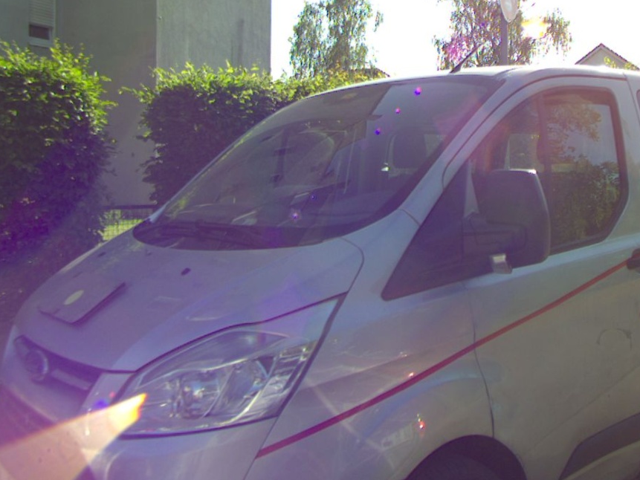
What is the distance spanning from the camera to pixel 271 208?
2.73m

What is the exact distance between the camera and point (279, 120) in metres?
3.40

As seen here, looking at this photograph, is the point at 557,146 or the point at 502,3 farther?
the point at 502,3

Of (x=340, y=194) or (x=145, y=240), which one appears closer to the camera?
(x=340, y=194)

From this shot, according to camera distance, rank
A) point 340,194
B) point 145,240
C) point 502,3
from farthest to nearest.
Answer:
1. point 502,3
2. point 145,240
3. point 340,194

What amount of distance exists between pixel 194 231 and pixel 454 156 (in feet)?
3.38

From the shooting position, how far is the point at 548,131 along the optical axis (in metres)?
2.73

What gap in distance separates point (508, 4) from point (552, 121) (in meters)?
3.32

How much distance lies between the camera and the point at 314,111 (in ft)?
12.2

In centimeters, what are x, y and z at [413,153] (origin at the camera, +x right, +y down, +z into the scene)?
(32, -28, 249)

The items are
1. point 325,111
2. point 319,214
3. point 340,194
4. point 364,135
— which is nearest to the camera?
point 319,214

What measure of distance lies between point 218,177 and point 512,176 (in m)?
1.70

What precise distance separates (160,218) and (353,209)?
117 cm

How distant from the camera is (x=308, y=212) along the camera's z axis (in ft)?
8.40

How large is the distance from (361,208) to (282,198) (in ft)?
1.52

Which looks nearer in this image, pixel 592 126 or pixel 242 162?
pixel 592 126

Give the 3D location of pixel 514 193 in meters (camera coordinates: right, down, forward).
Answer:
(0.59, -0.14, 2.24)

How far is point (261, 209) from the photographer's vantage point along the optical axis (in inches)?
111

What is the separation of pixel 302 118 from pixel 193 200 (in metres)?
0.69

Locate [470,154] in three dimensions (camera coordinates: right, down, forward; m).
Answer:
(0.52, -0.29, 2.52)

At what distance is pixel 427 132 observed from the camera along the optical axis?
2.54 meters

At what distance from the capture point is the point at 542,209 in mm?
3122

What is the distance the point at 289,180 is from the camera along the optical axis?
10.1ft
